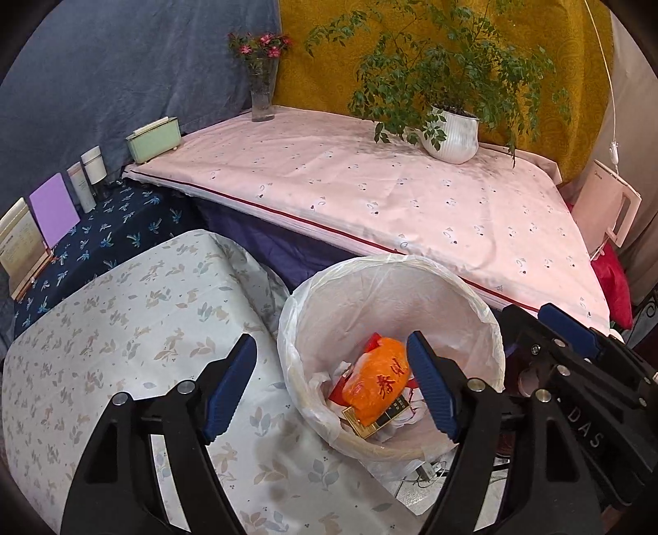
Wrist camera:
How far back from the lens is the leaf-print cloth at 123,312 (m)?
It's about 0.276 m away.
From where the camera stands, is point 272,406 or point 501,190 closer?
Point 272,406 is nearer.
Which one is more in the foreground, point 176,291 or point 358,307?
point 176,291
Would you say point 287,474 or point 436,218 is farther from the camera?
Point 436,218 is further away.
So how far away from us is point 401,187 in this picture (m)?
Approximately 0.450 m.
